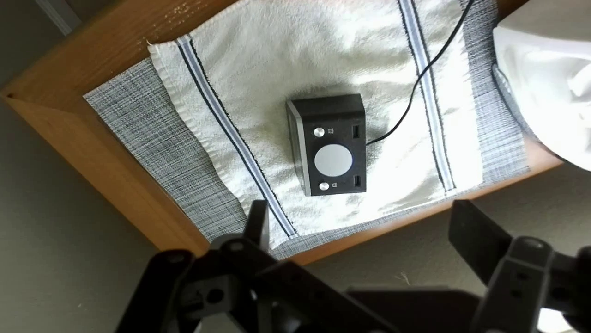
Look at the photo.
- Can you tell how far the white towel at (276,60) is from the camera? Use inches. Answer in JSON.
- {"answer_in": 14.4}
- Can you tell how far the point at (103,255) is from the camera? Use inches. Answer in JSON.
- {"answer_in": 23.7}
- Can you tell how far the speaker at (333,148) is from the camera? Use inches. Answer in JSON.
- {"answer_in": 13.9}
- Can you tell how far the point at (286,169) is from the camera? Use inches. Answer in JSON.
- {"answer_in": 17.2}
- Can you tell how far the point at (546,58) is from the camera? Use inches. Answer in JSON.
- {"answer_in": 12.0}
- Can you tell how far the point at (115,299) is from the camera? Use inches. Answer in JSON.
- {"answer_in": 25.4}
